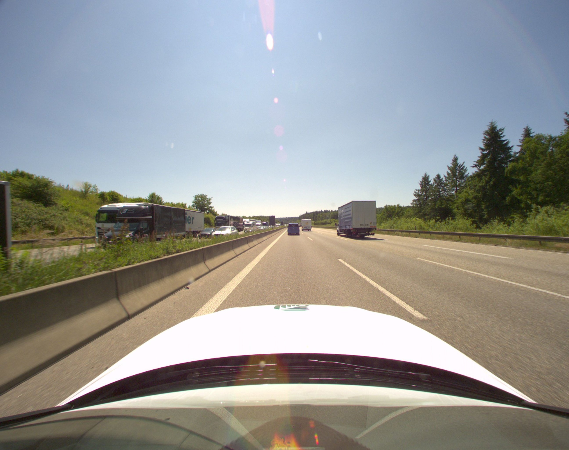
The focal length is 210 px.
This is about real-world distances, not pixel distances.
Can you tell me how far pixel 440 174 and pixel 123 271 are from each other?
90.5 meters

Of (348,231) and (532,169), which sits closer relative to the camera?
(348,231)

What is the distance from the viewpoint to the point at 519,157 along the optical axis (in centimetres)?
4645

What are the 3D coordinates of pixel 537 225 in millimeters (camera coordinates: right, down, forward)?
(19111, 130, 16343)

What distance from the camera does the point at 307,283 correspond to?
5466mm

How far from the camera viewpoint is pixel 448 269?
7006mm

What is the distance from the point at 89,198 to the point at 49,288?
45.3 m

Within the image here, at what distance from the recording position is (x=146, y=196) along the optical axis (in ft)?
142

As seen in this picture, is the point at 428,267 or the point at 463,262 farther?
the point at 463,262

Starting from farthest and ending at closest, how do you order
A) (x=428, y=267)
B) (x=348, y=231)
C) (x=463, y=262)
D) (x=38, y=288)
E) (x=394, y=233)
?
(x=394, y=233), (x=348, y=231), (x=463, y=262), (x=428, y=267), (x=38, y=288)

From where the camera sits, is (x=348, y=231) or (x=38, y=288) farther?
(x=348, y=231)

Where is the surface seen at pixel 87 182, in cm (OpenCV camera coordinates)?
(-3359, -678, 3552)

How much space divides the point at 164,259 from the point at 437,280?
6.94m

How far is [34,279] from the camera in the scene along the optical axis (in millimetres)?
3000

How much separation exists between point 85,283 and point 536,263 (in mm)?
13206

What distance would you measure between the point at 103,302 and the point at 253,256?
7287mm

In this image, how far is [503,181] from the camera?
47.3 metres

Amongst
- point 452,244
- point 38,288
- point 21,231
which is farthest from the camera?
point 452,244

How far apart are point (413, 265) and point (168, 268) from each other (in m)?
7.84

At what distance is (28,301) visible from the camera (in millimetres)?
2335

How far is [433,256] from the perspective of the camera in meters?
9.85

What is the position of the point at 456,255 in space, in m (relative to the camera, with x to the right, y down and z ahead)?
(7.94, 1.50, 10.09)

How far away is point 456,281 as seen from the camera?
561 cm
